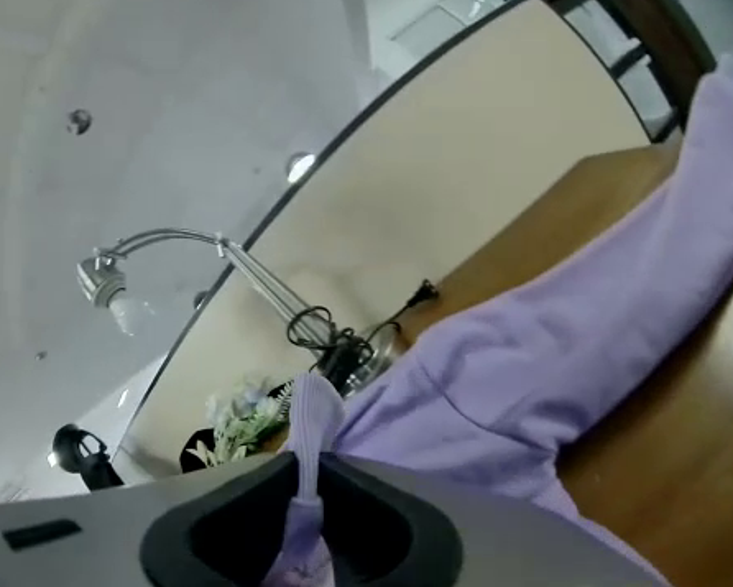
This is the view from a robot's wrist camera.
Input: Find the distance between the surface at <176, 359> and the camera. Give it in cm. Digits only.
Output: 45.3
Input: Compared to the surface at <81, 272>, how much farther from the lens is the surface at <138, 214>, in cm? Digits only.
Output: 232.7
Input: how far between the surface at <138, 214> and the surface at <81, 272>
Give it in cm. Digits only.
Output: 375.7
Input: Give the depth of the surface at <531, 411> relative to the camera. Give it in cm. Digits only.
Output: 12.2
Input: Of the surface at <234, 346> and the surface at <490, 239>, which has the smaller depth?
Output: surface at <490, 239>
